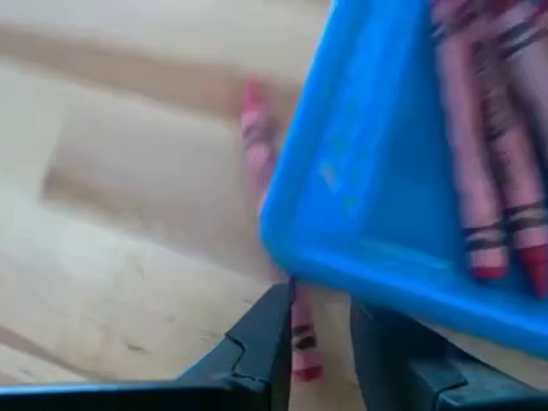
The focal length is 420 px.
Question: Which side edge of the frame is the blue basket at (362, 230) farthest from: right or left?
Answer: left

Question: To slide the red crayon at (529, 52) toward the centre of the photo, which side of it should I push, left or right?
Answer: right

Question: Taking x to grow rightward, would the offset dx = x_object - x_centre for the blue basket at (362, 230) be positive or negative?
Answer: positive

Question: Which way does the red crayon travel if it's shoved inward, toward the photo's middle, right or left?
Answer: left

